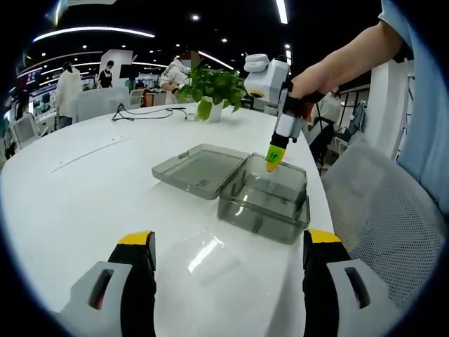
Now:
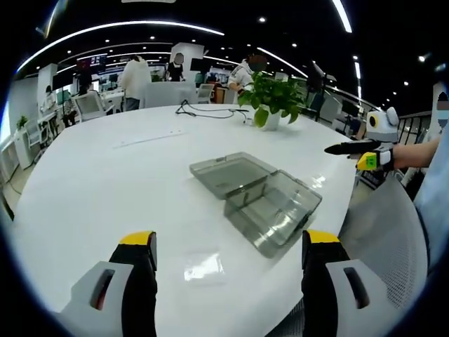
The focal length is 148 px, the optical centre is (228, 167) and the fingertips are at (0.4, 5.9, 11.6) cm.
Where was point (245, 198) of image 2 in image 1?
[232, 190]
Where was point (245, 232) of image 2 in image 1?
[257, 225]
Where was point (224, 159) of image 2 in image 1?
[186, 155]
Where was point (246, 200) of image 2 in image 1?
[234, 191]
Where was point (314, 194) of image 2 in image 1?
[296, 169]
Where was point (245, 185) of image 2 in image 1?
[229, 176]
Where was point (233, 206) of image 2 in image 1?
[227, 199]
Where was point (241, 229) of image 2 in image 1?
[249, 224]
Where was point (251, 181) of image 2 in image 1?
[233, 170]
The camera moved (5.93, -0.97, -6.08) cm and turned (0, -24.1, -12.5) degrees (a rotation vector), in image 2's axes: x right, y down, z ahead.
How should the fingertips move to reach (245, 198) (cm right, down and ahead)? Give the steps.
In image 1: (232, 190)
Lens distortion: small
Corrected for the turn = (232, 190) rotated by (0, 24.1, 12.5) degrees = (293, 200)
Shift in x = 293 − 245 = 48 px
Pixels from centre = 293 − 228 = 65 px
Depth = (focal length × move right − pixels from centre × move ahead) / shift = (148 × 5.93 − 65 × (-6.08)) / 48 = (877.64 − (-395.2)) / 48 = 1272.84 / 48 = 26.5 cm
Right of the camera = (x − centre x) × depth / focal length = (245 − 228) × 26.5 / 148 = 3.0 cm
Down from the camera = (y − centre y) × depth / focal length = (198 − 167) × 26.5 / 148 = 5.6 cm
From the fingertips = (right, down, depth) − fingertips = (3.0, 5.6, 26.5) − (0.4, 5.9, 11.6) = (2.6, -0.3, 14.9) cm
Is that point where the fingertips would close? no
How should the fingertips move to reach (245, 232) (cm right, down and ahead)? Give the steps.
In image 1: (257, 225)
Lens distortion: small
Corrected for the turn = (257, 225) rotated by (0, 24.1, 12.5) degrees = (314, 249)
Shift in x = 314 − 245 = 69 px
Pixels from centre = 314 − 228 = 86 px
Depth = (focal length × move right − pixels from centre × move ahead) / shift = (148 × 5.93 − 86 × (-6.08)) / 69 = (877.64 − (-522.88)) / 69 = 1400.52 / 69 = 20.3 cm
Right of the camera ≈ 2.6 cm
Down from the camera ≈ 9.6 cm
From the fingertips = (right, down, depth) − fingertips = (2.6, 9.6, 20.3) − (0.4, 5.9, 11.6) = (2.2, 3.7, 8.7) cm
Is that point where the fingertips would close? no
